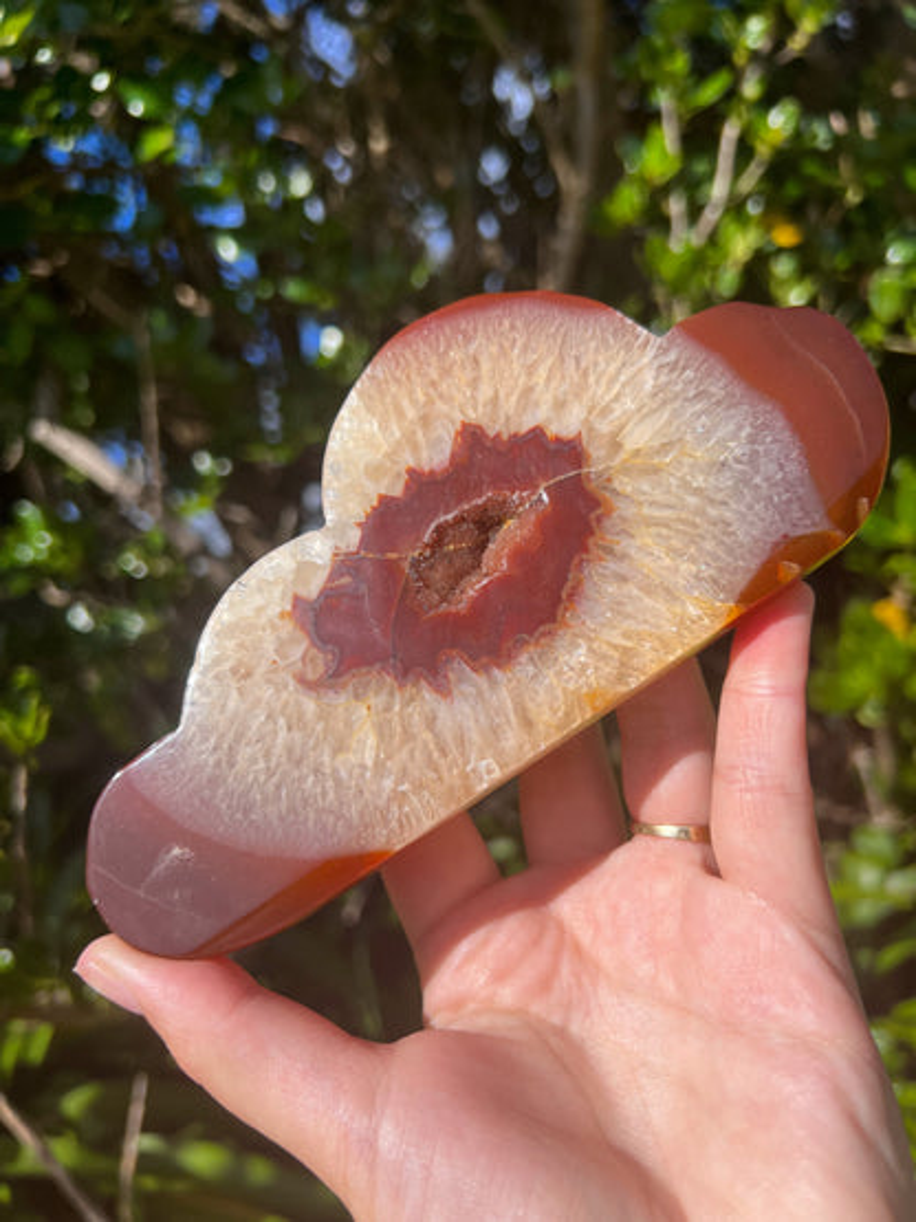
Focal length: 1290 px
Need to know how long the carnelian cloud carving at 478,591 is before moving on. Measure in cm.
~18.1 cm
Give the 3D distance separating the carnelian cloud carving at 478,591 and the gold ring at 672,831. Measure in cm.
~6.5 cm
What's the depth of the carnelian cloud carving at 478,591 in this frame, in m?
~0.248 m
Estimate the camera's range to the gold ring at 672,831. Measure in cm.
~26.3 cm
